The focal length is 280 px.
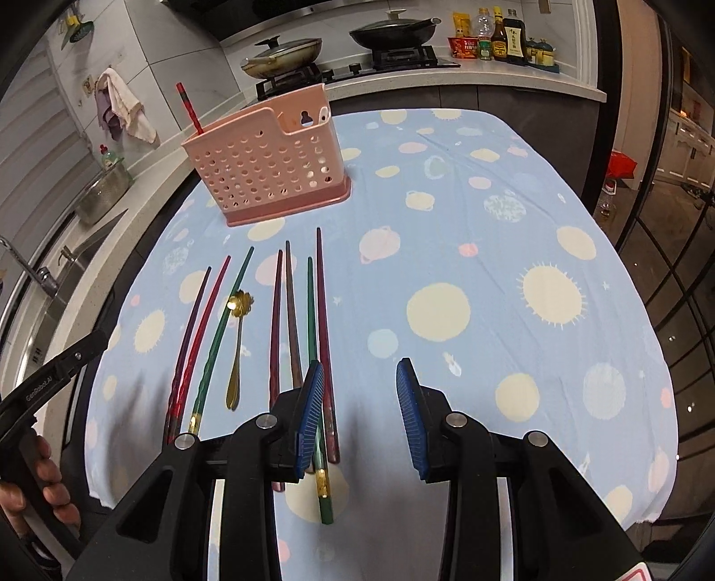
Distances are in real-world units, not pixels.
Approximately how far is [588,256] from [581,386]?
144mm

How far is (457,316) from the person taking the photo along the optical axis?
0.208 m

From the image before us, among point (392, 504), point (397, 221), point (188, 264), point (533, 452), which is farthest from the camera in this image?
point (188, 264)

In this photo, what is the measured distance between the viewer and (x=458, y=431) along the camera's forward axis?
71 millimetres

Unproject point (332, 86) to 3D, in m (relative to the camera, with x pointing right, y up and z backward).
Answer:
(-0.079, 0.618, -0.623)

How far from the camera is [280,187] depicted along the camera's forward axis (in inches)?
12.23

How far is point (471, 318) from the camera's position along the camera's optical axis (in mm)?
204

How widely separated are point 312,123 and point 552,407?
15.29 inches

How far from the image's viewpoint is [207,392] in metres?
0.213

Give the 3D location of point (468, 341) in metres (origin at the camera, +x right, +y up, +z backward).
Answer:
(0.081, -0.031, -0.195)

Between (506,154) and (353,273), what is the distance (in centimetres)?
31.3

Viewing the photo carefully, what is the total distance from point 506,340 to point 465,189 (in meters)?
0.198

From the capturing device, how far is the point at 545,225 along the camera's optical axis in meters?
0.244

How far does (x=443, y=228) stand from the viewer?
266mm

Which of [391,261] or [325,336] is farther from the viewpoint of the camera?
[391,261]

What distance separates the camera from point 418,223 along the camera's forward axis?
10.90 inches

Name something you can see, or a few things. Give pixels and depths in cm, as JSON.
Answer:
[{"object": "pink basket", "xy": [268, 165], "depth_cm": 28.5}]

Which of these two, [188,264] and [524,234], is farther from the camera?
[188,264]
